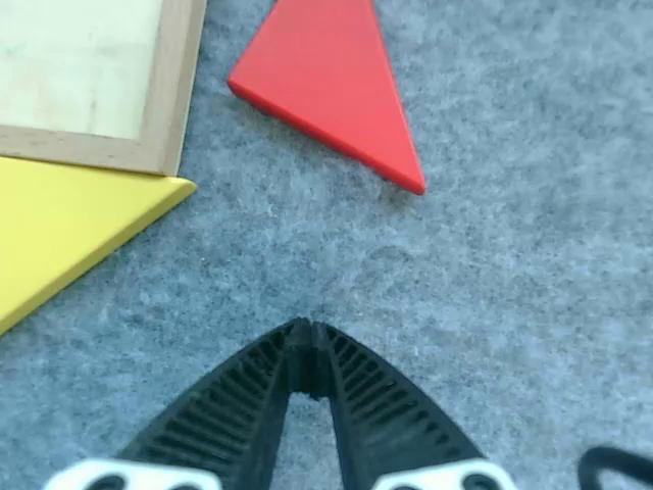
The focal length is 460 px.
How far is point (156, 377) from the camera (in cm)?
13.4
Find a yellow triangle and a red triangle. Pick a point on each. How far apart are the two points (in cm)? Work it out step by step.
Yellow triangle: at (61, 240), depth ≈ 13.2 cm
Red triangle: at (327, 86), depth ≈ 13.5 cm
Difference across the image ≈ 8.8 cm
Depth difference = 13.5 − 13.2 = 0.3 cm
Distance = √(difference across the image² + depth difference²) = √(8.8² + 0.3²) = 8.8 cm
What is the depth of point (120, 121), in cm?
14.2
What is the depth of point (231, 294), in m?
0.136
